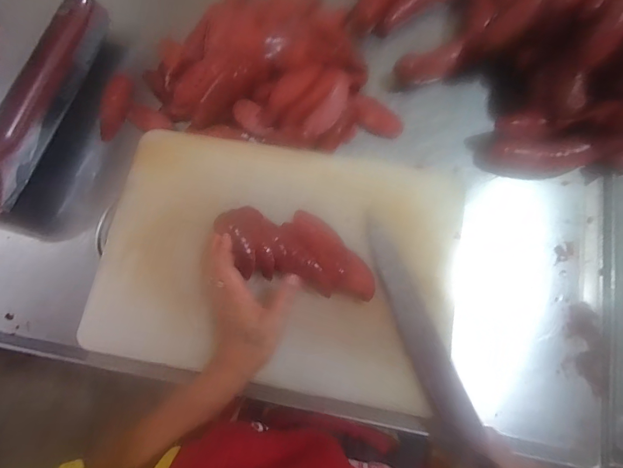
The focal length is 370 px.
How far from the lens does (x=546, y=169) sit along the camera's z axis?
49.0 centimetres

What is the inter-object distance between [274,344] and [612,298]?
41.3cm

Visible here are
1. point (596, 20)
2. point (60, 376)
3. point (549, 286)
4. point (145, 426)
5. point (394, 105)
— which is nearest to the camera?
point (145, 426)

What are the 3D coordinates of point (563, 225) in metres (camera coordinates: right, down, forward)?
(0.336, -0.012, 0.497)

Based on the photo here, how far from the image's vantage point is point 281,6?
1.862 feet

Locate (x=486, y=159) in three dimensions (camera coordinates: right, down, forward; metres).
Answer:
(0.235, -0.100, 0.500)

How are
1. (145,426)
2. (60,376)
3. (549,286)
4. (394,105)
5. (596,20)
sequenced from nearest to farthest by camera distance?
1. (145,426)
2. (596,20)
3. (549,286)
4. (394,105)
5. (60,376)

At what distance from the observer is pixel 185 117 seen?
1.756 feet

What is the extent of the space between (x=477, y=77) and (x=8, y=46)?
2.038 ft

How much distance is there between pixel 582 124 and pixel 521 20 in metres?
0.147

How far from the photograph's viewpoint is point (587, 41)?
0.426 metres

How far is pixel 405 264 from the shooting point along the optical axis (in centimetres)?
45.3

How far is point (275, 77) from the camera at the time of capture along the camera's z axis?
0.504 m

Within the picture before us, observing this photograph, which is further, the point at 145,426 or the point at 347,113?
the point at 347,113

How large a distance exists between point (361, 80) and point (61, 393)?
138.6 cm

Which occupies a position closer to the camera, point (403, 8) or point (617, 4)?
point (617, 4)

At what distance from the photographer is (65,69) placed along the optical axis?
1.690 feet

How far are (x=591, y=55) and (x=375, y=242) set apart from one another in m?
0.321

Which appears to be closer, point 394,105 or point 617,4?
point 617,4

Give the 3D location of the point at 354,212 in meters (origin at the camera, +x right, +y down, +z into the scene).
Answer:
(0.054, -0.028, 0.475)

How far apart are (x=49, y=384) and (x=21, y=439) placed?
0.654ft

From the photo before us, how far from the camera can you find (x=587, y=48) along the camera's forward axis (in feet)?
1.400

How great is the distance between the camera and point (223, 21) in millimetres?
531
